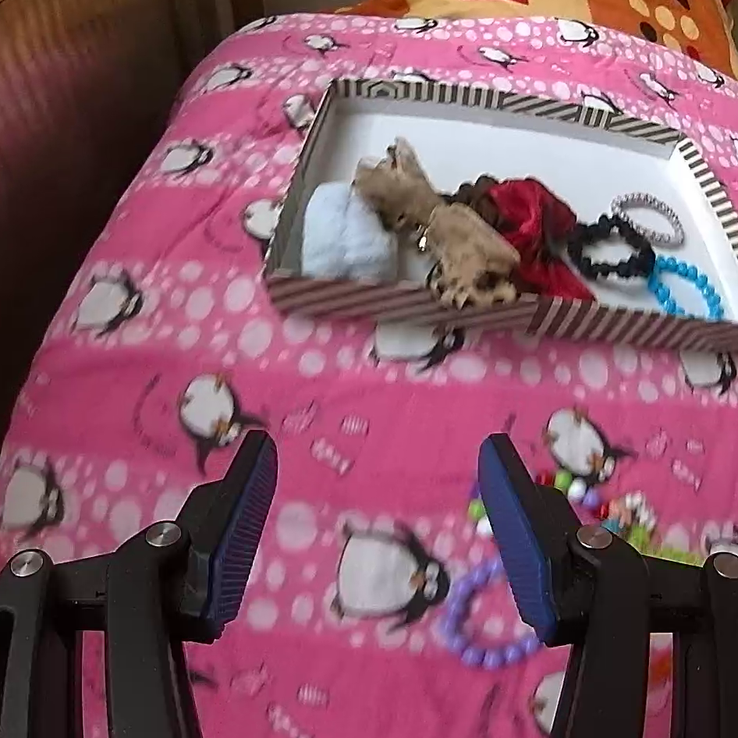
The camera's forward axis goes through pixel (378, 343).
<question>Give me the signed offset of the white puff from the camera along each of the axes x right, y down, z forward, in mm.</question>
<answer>(-18, -48, 245)</answer>
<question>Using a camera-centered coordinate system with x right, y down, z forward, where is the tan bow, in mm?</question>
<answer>(37, -55, 247)</answer>
